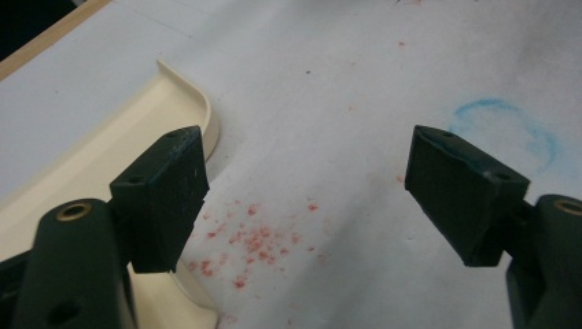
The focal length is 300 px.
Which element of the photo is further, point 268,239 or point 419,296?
point 268,239

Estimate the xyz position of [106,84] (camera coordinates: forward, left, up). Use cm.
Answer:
(25.1, 15.6, 6.8)

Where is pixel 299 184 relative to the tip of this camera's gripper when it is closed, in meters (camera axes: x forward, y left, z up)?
(0.053, 0.000, -0.015)

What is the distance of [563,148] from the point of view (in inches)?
5.42

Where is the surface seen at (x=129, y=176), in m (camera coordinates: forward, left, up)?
(0.075, 0.041, -0.003)

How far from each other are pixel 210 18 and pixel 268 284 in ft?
0.764

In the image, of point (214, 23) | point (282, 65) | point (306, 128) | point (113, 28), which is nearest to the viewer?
point (306, 128)

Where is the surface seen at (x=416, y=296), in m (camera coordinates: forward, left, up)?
(0.122, -0.052, -0.055)

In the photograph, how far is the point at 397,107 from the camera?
171 mm

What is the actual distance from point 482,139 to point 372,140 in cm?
5.4

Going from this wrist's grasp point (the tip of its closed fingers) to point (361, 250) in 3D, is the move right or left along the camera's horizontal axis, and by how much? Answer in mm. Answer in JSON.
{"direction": "right", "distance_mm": 28}

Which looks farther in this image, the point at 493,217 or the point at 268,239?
the point at 268,239

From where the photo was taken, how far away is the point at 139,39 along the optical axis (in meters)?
0.275

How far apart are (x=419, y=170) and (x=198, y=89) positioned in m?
0.143

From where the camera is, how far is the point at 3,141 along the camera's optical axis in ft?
0.798

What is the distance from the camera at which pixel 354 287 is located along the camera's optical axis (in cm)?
13.0

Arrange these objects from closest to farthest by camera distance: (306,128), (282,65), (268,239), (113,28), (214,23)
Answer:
(268,239) < (306,128) < (282,65) < (214,23) < (113,28)

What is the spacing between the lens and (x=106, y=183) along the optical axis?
0.631 feet

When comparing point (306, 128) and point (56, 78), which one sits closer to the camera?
point (306, 128)

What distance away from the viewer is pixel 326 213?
14.9 cm

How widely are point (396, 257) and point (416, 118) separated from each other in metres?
0.077

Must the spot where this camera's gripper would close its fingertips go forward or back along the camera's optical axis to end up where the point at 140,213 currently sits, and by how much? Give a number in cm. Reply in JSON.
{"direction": "back", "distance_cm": 3.5}

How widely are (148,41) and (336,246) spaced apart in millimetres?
248

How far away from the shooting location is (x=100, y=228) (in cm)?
6.5

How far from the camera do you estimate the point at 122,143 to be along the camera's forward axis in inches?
8.14

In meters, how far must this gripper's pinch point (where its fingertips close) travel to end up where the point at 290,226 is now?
0.056

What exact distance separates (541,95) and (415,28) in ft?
0.281
